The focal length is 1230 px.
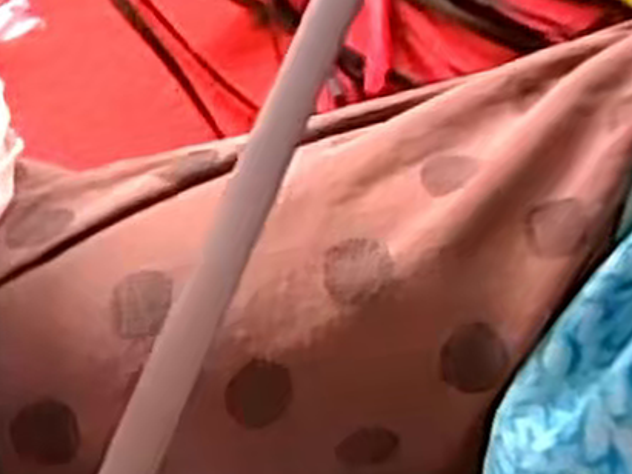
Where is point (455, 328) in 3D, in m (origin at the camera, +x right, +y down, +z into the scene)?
(0.036, 0.025, 0.350)

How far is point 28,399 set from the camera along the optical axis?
325 millimetres

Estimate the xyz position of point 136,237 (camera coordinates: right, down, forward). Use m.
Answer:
(-0.051, 0.000, 0.345)

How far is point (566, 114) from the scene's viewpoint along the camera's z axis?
36.9 cm

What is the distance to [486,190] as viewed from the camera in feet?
1.173

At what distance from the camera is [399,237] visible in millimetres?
349

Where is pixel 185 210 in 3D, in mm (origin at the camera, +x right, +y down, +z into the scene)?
(-38, -8, 352)

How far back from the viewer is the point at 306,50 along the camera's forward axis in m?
0.240

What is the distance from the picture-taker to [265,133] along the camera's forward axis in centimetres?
23.1

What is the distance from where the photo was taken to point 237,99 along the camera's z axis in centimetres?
77.8

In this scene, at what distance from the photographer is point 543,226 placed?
0.359 meters

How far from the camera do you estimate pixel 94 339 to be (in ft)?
1.083
